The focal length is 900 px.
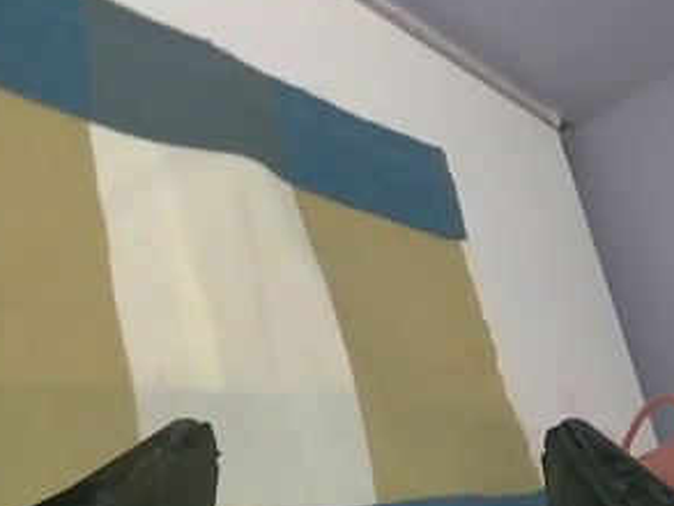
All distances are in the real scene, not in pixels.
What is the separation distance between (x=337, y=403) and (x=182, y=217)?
0.125m

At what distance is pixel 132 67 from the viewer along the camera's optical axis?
0.483 m

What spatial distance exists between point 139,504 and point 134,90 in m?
0.392

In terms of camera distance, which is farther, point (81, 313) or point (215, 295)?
point (215, 295)

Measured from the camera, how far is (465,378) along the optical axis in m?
0.590

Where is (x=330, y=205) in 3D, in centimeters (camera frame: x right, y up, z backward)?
(-0.3, 2.8, -56.2)

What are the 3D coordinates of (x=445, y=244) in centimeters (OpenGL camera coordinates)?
(7.9, 0.5, -65.1)

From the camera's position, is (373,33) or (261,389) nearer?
(261,389)

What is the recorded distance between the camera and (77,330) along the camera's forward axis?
380mm

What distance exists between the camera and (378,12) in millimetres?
774

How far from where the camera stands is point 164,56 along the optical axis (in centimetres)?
50.8

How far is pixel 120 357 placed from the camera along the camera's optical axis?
1.275ft

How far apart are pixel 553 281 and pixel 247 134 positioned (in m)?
0.359

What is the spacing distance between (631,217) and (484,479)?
49.0cm

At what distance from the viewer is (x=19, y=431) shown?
13.39 inches

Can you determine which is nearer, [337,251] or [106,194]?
[106,194]

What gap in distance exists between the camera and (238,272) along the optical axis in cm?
46.8

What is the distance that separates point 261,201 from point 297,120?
8.8 cm

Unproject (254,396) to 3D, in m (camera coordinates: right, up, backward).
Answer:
(-0.039, -0.070, -0.436)

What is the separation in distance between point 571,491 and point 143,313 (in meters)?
0.314

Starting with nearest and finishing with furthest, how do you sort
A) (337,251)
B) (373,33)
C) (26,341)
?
(26,341), (337,251), (373,33)

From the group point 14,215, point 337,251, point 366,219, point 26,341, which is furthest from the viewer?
point 366,219

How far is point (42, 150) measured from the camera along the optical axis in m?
0.412
